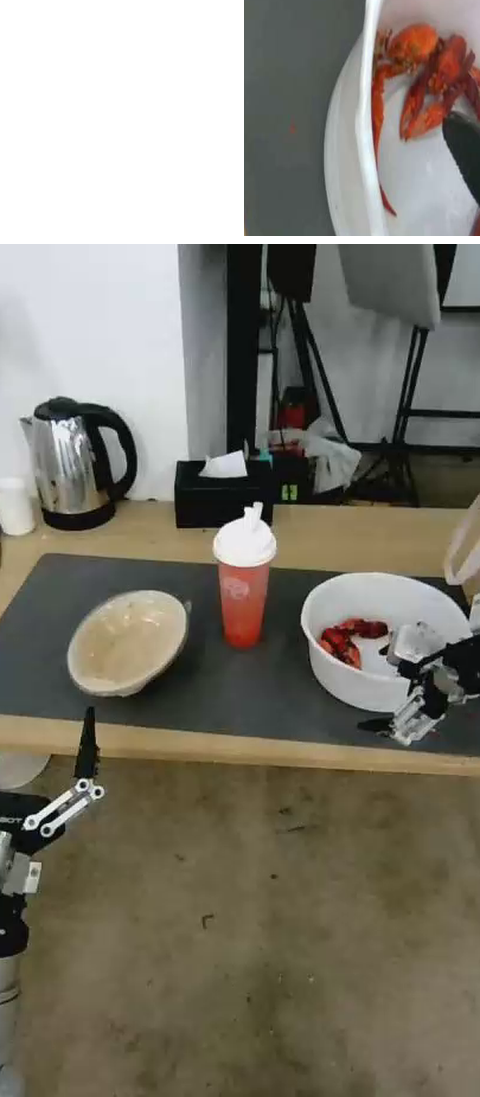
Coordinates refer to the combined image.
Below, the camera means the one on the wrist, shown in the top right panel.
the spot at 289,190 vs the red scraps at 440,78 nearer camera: spot at 289,190
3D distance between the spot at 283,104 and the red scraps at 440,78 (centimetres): 13
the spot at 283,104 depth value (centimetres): 21
